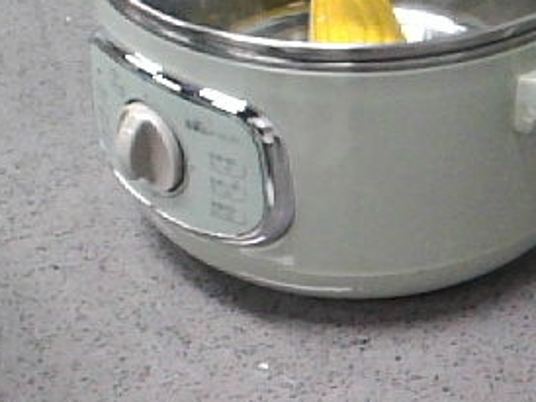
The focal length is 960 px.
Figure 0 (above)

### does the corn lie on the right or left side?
right

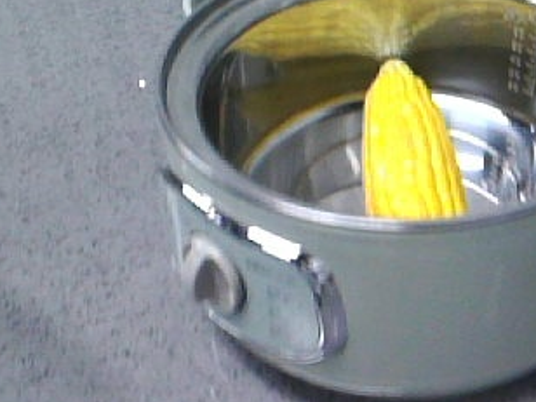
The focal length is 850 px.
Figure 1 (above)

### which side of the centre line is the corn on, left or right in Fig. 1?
right

